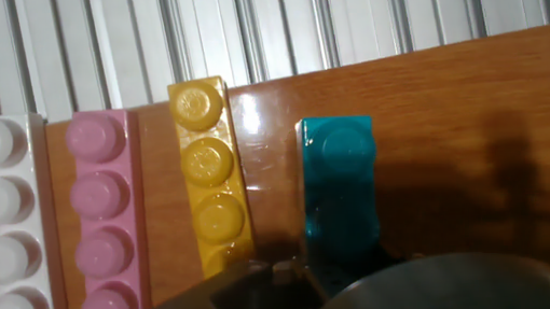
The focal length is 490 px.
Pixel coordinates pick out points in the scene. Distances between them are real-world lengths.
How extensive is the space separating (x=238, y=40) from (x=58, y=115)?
0.391 feet

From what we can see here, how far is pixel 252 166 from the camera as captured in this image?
0.294 meters

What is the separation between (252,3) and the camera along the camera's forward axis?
0.293 metres

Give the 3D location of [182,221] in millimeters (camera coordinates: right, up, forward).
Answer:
(-56, -41, 295)

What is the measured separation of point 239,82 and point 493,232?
177 mm

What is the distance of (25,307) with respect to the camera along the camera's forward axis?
0.853 ft

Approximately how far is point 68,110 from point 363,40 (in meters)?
0.185

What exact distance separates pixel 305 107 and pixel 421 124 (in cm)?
7.0

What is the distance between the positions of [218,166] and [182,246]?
0.068m

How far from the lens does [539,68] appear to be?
0.295 metres

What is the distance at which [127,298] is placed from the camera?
26.8 centimetres

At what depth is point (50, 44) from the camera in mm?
294

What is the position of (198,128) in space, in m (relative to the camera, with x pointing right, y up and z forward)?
(-0.041, 0.014, 0.261)

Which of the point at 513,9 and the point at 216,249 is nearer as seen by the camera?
the point at 216,249

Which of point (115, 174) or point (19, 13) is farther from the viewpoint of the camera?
point (19, 13)

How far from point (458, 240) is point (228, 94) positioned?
16.4 cm

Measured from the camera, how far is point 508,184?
296mm

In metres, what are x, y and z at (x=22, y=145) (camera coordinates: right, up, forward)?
(-0.140, 0.005, 0.268)

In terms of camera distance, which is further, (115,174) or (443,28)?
(443,28)

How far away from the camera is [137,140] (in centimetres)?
28.9

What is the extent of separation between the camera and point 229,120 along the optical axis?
10.87 inches
